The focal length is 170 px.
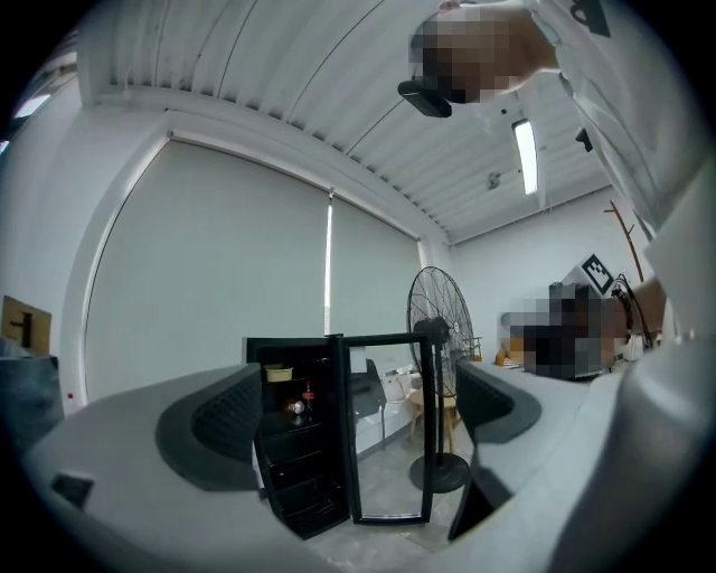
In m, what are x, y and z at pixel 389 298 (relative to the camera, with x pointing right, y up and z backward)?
(0.345, -0.159, -1.962)

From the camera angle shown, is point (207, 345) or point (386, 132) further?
point (386, 132)

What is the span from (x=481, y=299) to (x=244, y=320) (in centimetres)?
336.1

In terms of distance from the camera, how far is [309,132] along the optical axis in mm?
1319

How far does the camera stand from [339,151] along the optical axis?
1567 millimetres

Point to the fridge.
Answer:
(294, 448)

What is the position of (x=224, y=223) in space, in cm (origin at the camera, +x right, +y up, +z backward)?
(-100.3, 45.4, -100.4)

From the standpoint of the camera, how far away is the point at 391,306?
1939mm

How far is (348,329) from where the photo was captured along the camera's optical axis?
1.499 meters

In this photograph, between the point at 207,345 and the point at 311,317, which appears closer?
the point at 207,345

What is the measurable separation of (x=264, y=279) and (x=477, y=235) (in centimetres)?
350.4

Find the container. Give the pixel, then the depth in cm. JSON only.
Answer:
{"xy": [278, 373], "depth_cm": 58.2}

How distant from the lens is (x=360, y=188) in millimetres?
1799

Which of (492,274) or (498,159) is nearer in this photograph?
(498,159)

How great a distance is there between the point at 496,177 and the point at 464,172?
415mm

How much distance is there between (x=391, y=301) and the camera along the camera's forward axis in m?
1.959

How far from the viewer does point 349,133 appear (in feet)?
4.495

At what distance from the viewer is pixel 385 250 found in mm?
2125

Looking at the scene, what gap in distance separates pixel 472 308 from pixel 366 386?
2.888 metres
